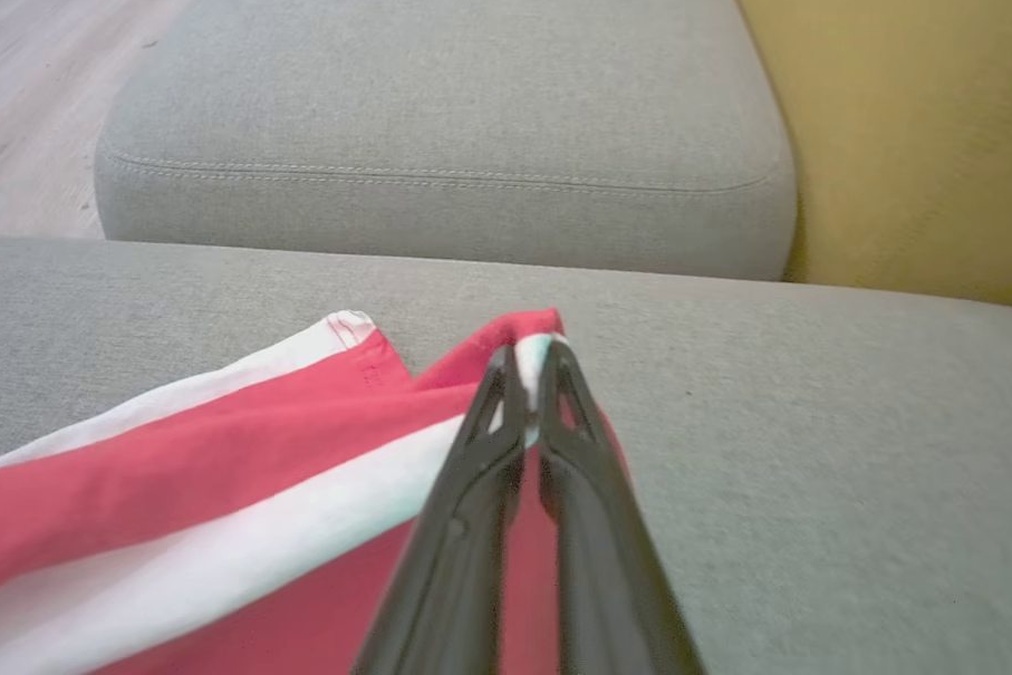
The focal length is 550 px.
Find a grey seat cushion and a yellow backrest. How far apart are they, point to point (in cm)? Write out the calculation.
Grey seat cushion: at (452, 82), depth ≈ 40.6 cm
Yellow backrest: at (993, 9), depth ≈ 27.9 cm
Gap in the image plane ≈ 30.0 cm
Depth gap = 40.6 - 27.9 = 12.7 cm
Straight-line distance = √(gap in the image plane² + depth gap²) = √(30.0² + 12.7²) = 32.6 cm
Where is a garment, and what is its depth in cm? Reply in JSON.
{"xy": [174, 539], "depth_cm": 17.5}
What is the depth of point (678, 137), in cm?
39.8
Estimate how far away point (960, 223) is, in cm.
34.3
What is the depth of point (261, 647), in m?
0.163
